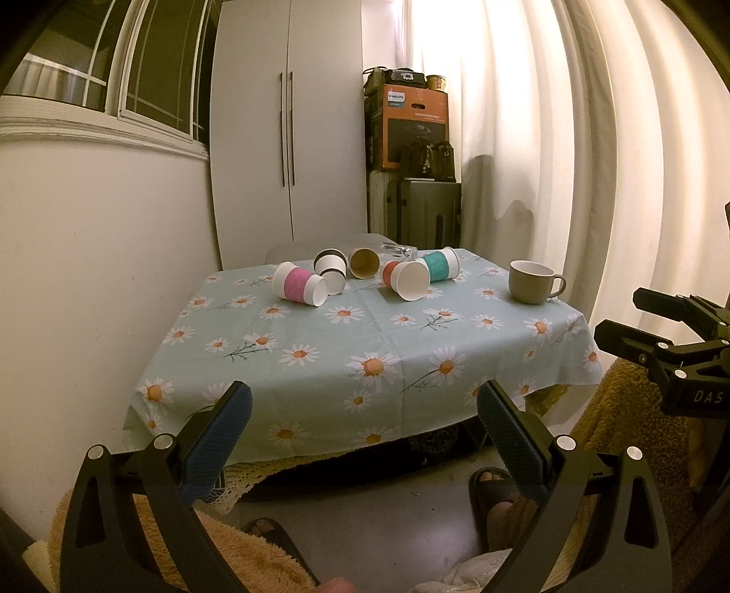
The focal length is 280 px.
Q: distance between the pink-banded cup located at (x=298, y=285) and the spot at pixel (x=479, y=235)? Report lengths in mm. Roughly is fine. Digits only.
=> 1096
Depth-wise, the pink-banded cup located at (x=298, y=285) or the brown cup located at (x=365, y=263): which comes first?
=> pink-banded cup
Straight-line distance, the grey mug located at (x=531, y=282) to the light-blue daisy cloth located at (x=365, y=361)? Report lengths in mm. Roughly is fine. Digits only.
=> 356
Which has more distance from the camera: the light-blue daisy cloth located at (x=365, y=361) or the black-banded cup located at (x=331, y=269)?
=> black-banded cup
